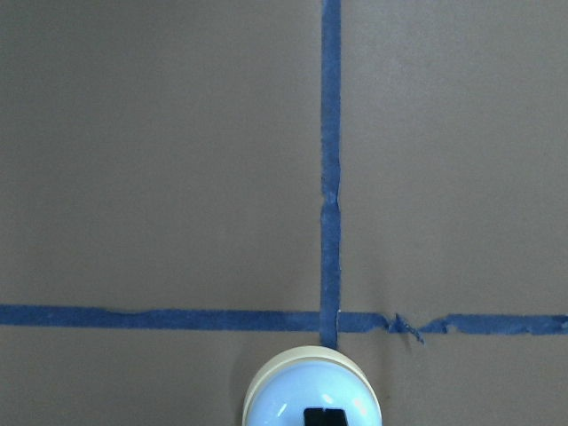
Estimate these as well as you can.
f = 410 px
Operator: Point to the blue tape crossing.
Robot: (330, 320)
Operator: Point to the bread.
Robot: Not in the image.
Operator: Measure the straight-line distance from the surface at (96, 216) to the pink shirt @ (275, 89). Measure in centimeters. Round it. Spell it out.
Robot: Not in frame.
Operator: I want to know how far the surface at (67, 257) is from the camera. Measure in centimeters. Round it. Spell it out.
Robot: Twenty centimetres.
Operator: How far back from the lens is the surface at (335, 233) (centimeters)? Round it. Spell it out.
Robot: Twenty centimetres.
